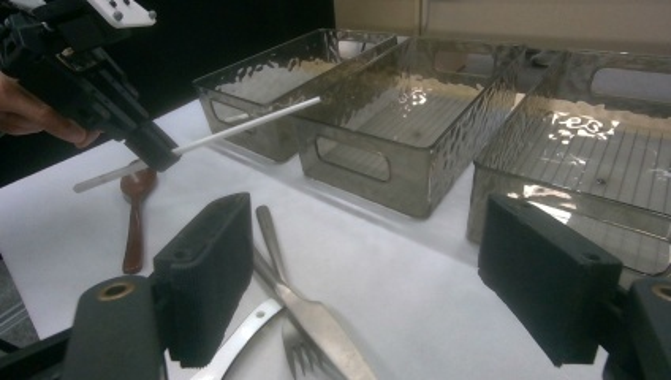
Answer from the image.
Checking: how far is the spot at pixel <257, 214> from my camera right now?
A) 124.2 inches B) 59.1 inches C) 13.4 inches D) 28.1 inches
C)

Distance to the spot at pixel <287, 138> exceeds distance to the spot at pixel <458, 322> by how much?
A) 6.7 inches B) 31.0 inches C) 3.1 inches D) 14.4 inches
A)

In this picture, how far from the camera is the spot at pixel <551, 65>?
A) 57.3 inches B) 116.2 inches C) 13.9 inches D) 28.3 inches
C)

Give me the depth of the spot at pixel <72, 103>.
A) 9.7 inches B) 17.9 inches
A)

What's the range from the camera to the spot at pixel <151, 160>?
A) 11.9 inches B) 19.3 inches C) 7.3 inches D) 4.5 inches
A)

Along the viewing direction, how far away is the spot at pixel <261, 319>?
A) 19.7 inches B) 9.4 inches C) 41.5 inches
B)

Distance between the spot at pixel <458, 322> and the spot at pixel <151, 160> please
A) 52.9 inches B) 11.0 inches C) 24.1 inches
B)

